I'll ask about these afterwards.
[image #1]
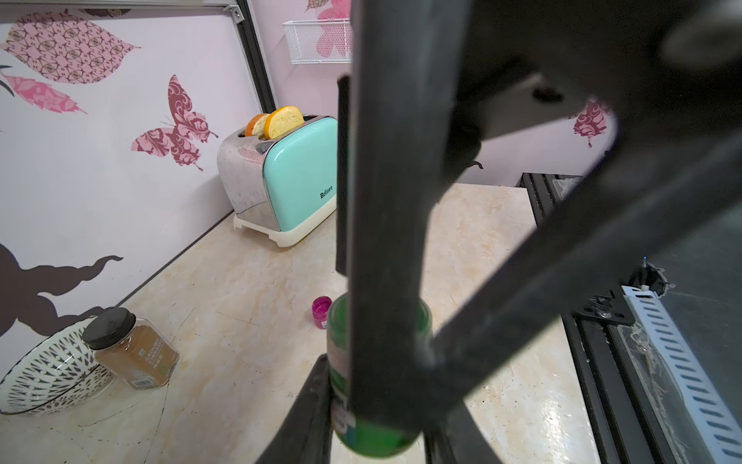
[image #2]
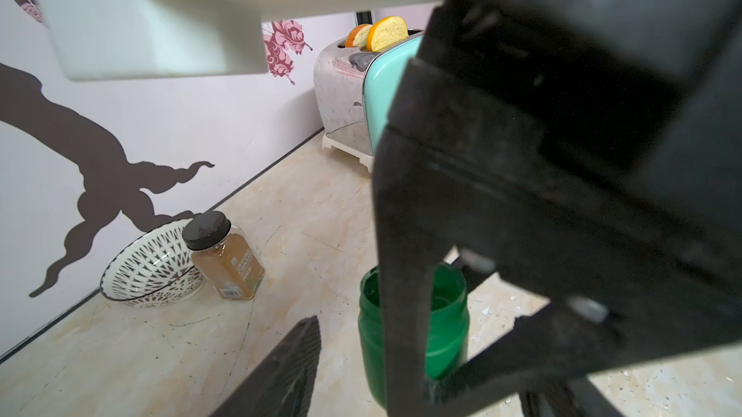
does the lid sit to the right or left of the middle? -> Left.
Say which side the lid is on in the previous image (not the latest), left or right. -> Left.
